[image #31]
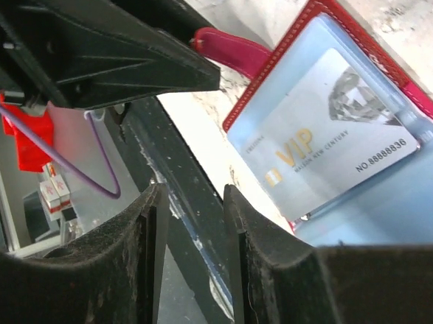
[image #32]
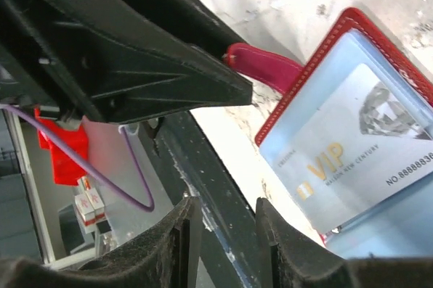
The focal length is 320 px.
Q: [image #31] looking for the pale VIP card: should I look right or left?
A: right
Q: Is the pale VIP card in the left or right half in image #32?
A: right
